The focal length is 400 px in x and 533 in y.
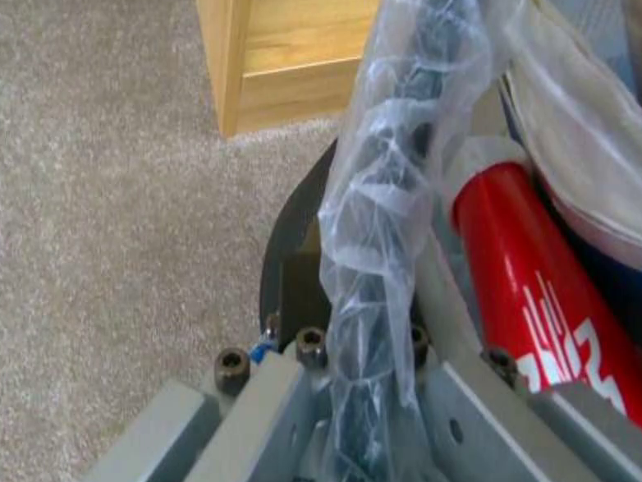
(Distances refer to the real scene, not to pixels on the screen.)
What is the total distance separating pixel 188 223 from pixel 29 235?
0.152 metres

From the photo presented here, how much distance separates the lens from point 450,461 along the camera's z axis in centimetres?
9.3

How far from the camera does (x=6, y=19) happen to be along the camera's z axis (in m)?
0.408

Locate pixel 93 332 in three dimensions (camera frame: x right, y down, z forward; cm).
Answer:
(-22.0, 6.6, 37.2)

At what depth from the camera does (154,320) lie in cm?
39.0

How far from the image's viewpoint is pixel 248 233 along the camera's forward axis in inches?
17.14

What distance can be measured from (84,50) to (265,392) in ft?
1.506

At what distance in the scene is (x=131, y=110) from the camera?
426 mm

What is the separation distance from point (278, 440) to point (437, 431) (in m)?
0.040

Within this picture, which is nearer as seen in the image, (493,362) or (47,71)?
(493,362)

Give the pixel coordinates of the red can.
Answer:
(552, 293)

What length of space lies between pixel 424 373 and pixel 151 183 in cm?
38.2

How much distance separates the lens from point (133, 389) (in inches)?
14.65

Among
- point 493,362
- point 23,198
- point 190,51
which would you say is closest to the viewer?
point 493,362

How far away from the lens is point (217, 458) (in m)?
0.070

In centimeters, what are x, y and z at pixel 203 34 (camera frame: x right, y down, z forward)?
(-13.8, -18.0, 46.1)

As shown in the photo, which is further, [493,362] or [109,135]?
[109,135]

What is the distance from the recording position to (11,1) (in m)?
0.413
